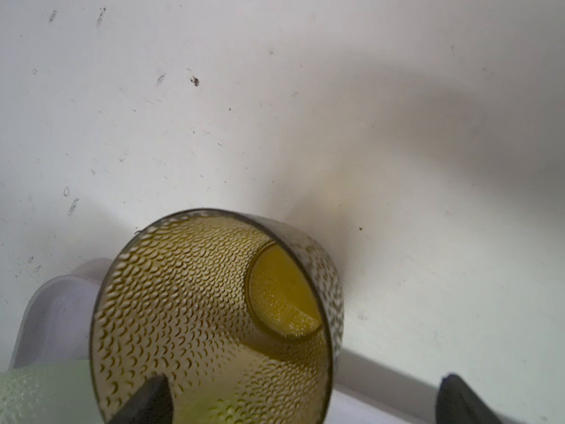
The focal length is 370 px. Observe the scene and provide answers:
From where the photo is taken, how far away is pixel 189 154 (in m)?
0.221

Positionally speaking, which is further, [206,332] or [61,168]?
[61,168]

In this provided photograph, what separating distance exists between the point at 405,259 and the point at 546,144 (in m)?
0.083

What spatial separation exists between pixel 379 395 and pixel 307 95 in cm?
14.8

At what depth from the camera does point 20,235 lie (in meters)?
0.259

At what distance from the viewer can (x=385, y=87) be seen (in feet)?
0.617

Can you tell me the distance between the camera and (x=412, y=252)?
185mm

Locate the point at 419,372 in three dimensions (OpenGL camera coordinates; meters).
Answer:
(0.067, -0.072, -0.184)

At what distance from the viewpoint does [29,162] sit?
25.8 centimetres

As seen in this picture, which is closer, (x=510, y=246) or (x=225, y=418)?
(x=225, y=418)

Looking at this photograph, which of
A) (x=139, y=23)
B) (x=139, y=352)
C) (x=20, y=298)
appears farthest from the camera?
(x=20, y=298)

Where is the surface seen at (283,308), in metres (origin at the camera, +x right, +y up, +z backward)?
(0.001, -0.046, -0.200)

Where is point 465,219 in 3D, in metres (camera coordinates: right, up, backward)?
(0.089, -0.003, -0.177)

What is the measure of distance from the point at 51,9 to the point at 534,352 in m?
0.342

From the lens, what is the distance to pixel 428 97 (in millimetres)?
182

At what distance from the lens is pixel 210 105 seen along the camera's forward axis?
0.218m

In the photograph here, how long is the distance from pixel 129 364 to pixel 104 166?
141 millimetres

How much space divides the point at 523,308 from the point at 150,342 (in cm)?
16.1

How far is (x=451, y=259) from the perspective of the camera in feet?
0.588

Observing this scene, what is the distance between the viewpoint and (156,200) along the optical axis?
8.91 inches

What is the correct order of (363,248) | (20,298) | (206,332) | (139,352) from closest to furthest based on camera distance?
(139,352) < (206,332) < (363,248) < (20,298)

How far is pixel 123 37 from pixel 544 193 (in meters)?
0.253

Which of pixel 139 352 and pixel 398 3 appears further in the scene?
pixel 398 3
